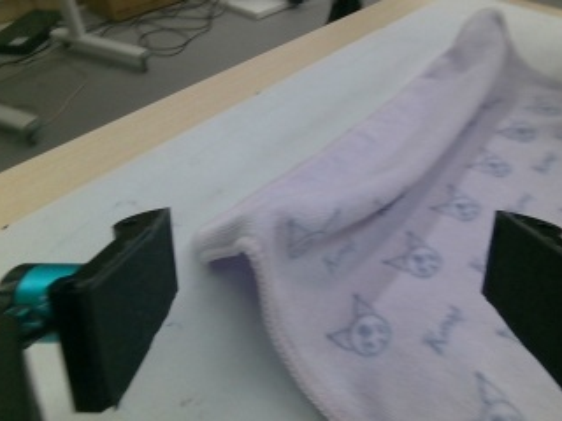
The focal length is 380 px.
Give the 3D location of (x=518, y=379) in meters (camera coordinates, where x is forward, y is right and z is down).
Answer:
(0.156, 0.100, 0.071)

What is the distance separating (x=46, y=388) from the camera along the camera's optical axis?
156 mm

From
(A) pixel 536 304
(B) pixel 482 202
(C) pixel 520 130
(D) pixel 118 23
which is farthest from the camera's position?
(D) pixel 118 23

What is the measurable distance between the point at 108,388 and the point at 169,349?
10.5cm

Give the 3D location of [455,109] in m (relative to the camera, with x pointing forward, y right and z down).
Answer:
(0.282, 0.132, -0.076)

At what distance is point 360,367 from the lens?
6.33 inches

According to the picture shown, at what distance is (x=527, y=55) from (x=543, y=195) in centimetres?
22.8

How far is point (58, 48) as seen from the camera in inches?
68.84

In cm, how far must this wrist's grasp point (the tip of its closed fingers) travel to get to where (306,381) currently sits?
7.8

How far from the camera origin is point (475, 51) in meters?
0.32

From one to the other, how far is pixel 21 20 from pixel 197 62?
91.1 centimetres

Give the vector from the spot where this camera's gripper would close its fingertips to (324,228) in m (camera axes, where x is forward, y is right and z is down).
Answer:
(0.080, 0.009, 0.002)

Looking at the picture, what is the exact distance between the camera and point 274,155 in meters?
0.26

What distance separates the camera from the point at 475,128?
282mm

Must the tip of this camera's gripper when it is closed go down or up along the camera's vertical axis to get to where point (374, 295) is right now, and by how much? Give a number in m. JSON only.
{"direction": "down", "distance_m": 0.034}

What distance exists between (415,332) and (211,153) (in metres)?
0.17

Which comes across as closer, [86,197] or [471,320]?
[471,320]

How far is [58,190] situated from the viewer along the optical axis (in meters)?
0.26

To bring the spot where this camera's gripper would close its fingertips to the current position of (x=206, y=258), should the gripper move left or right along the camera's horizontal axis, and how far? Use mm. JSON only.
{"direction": "left", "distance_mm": 51}

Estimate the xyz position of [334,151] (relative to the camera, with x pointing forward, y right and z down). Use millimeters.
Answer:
(248, 35, -38)

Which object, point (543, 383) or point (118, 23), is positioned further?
point (118, 23)

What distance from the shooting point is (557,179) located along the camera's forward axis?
244mm

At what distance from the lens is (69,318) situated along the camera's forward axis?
6.4 cm

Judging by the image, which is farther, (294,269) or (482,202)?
(482,202)

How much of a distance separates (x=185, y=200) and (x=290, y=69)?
0.20 meters

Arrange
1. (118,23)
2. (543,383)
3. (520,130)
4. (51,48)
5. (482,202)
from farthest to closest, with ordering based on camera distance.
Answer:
(118,23)
(51,48)
(520,130)
(482,202)
(543,383)

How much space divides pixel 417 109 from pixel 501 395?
205 mm
